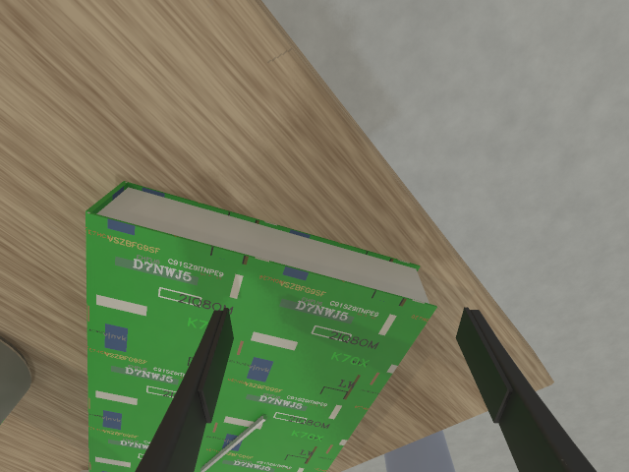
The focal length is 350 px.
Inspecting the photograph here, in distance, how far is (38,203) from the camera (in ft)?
0.532

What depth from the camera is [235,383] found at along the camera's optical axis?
17.9 cm

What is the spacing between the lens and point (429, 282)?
7.21 inches

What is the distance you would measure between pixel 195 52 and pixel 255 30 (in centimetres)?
2.4

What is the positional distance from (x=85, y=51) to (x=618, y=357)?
179.3 cm

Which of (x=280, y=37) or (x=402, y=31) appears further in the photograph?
(x=402, y=31)

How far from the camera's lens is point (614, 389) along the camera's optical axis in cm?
142.0

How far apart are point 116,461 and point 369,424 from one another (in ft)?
0.544

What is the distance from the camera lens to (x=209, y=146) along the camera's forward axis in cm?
14.7

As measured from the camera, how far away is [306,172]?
0.153m

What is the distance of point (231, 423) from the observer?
0.647 ft

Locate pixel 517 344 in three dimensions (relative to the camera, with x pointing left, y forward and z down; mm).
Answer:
(-119, 206, 64)

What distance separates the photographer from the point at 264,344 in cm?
16.4

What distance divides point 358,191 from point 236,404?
0.428 feet

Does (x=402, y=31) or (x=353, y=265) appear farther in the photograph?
(x=402, y=31)

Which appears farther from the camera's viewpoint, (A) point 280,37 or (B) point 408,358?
(B) point 408,358

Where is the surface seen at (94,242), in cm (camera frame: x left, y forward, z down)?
(8.5, 13.6, 0.2)
